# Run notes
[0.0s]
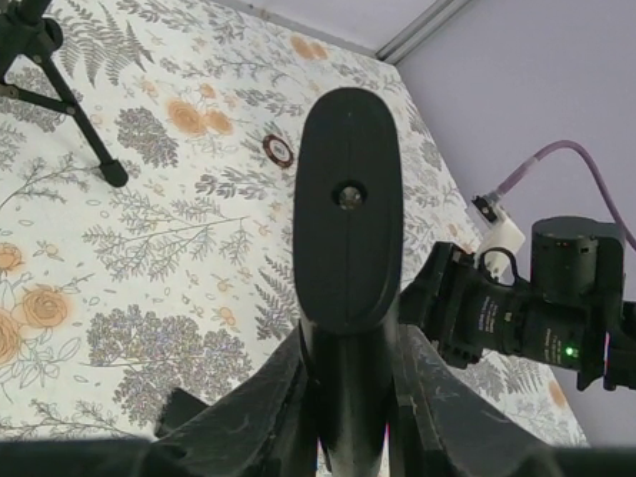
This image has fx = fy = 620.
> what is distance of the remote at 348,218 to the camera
8.3cm or so.
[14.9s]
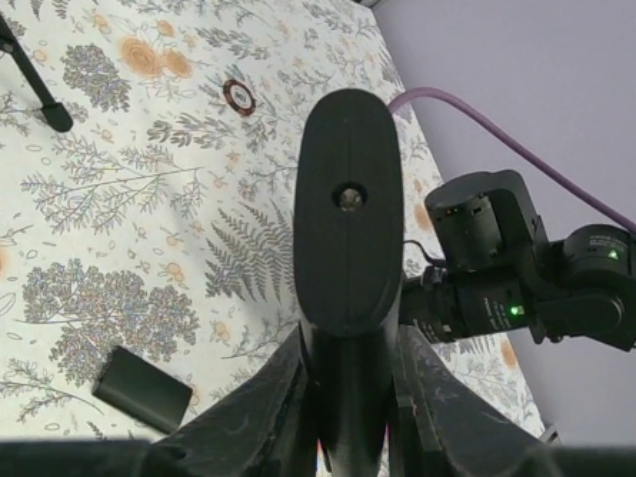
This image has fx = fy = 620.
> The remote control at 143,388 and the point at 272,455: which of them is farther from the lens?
That's the remote control at 143,388.
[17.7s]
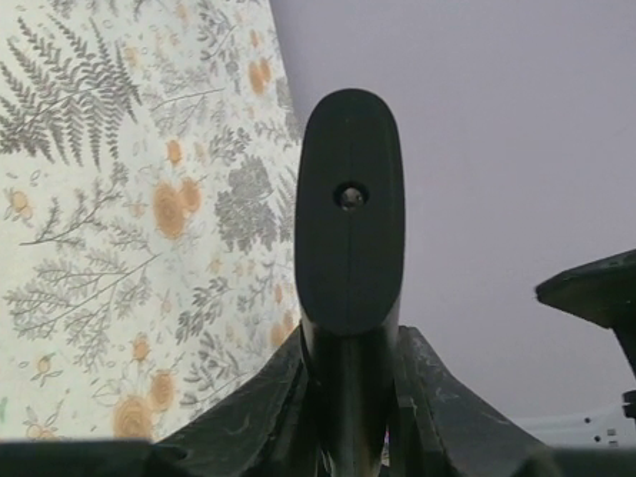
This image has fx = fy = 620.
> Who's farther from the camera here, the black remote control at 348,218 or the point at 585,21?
The point at 585,21 is the farther one.
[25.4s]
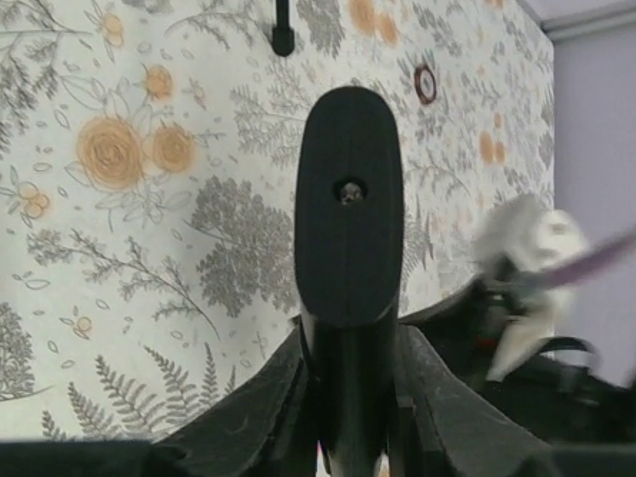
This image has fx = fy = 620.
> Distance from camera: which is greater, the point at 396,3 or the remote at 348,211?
The point at 396,3 is further.
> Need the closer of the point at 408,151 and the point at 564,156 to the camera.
The point at 408,151 is in front.
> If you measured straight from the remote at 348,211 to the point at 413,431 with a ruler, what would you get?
About 3.1cm apart.
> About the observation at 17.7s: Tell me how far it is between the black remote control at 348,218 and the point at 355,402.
It comes to 3.2cm.
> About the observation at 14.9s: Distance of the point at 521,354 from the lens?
It's about 90.1cm away.
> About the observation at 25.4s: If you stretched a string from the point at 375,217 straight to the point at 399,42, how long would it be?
Roughly 54.0cm.
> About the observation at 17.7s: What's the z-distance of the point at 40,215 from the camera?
Roughly 37.2cm from the viewpoint.
